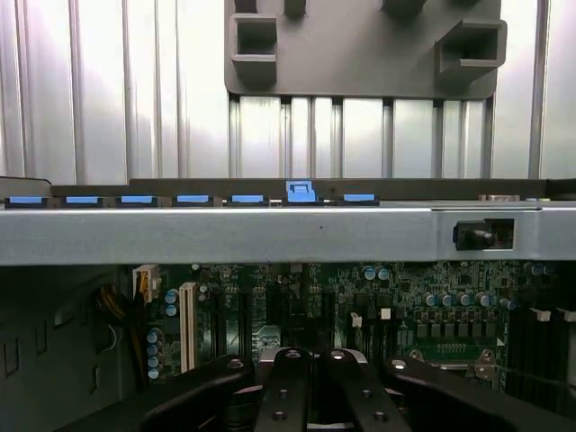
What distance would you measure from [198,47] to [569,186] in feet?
0.936

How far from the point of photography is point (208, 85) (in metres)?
0.268

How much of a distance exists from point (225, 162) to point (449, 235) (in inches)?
7.66

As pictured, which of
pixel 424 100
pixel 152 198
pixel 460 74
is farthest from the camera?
pixel 424 100

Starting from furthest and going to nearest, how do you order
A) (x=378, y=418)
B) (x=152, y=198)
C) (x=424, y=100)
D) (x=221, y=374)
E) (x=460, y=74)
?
(x=424, y=100), (x=460, y=74), (x=152, y=198), (x=221, y=374), (x=378, y=418)

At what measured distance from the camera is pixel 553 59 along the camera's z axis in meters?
0.275

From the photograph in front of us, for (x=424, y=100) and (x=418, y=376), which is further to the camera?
(x=424, y=100)

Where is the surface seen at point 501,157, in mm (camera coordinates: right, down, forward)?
(170, -50, 278)

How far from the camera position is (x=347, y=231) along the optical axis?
0.359ft

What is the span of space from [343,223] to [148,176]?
0.205 meters

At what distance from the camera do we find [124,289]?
247 mm

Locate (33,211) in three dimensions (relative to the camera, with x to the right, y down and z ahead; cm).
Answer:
(-7.7, -0.3, 10.7)

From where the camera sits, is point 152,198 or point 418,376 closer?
point 418,376

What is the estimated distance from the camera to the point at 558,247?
0.111 meters

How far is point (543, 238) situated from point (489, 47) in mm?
183

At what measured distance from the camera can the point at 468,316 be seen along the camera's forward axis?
265 mm

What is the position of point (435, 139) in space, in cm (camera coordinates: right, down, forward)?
(11.6, -6.4, 27.7)

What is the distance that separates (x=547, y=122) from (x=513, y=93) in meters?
0.037

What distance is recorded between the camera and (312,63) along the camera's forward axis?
0.871ft

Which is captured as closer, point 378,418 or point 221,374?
point 378,418

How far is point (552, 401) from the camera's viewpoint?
0.890 ft

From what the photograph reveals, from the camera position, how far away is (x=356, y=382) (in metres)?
0.092

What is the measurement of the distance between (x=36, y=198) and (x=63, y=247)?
0.035 meters
